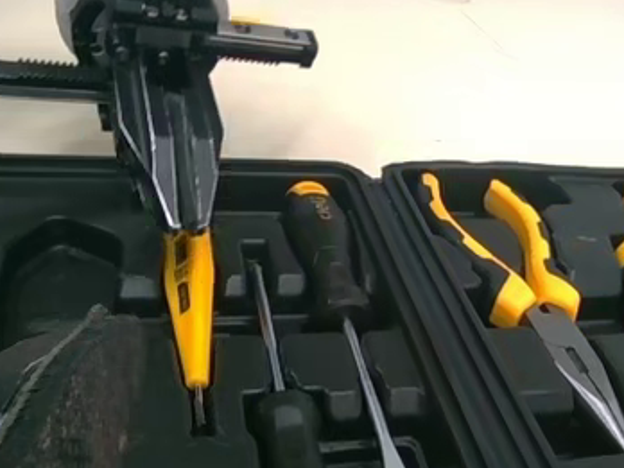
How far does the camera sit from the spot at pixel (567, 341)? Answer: Depth: 237mm.
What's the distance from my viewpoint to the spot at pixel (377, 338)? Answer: About 234mm from the camera.
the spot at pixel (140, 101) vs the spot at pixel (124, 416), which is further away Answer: The spot at pixel (140, 101) is deeper.
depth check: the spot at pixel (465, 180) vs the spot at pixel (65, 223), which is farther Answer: The spot at pixel (465, 180) sits farther back.
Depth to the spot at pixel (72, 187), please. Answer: I'd say 289mm.
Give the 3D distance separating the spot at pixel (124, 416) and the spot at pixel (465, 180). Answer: It comes to 261mm.
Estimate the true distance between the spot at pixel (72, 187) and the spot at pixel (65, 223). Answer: Estimated: 22mm.
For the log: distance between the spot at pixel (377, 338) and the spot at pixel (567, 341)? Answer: They're about 66mm apart.
